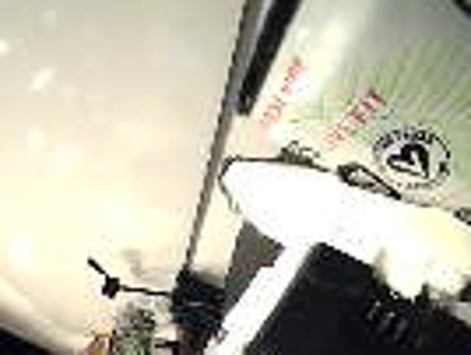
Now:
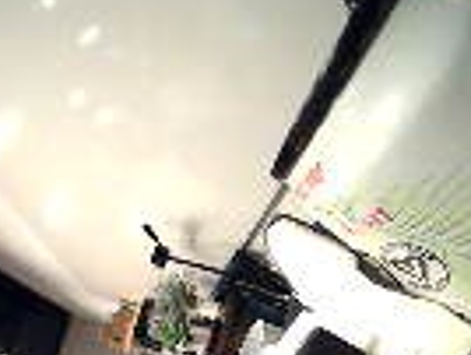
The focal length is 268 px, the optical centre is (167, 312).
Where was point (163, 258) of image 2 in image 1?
[114, 288]
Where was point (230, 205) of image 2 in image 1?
[161, 233]
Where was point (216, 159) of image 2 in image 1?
[138, 195]
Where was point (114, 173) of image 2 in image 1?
[57, 216]
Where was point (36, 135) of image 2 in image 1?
out of view
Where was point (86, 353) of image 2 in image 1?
out of view
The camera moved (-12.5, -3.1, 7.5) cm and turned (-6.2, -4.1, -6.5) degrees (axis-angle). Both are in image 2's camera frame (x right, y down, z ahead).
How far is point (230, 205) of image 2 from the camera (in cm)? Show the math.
Same point in image 1: (161, 233)
Lens distortion: too large to triangulate
Depth by eye ~ 85.4 cm
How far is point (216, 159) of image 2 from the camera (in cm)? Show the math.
Same point in image 1: (138, 195)
Lens distortion: too large to triangulate
Depth by eye ~ 68.0 cm
